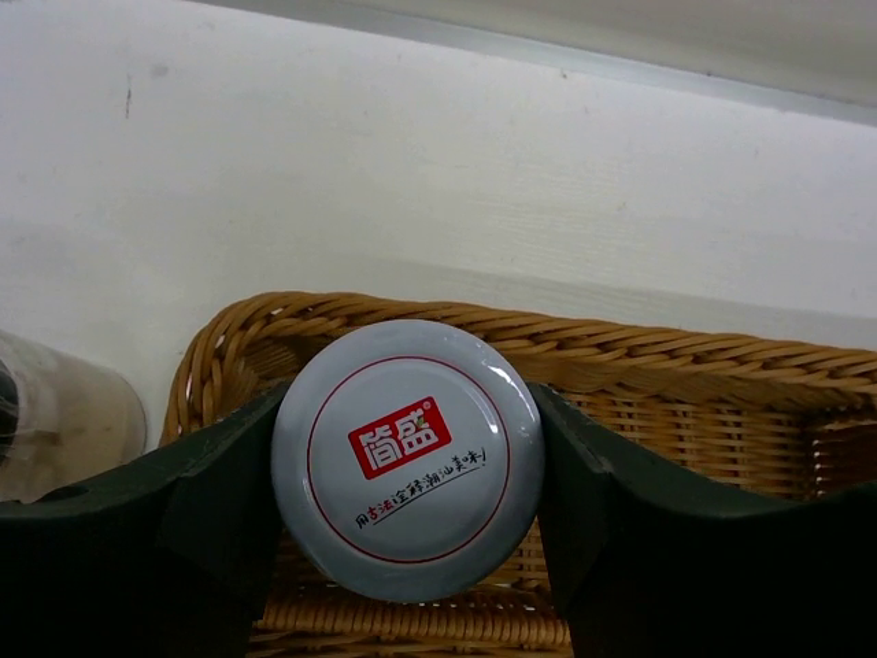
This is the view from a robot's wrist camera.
How far forward must the end effector still travel before its fingertips draw even with the wicker basket seen at (769, 417) in millimeters? Leave out the unit.

46

Does reaching the wicker basket seen at (769, 417) mean moving the hand left or right?

right

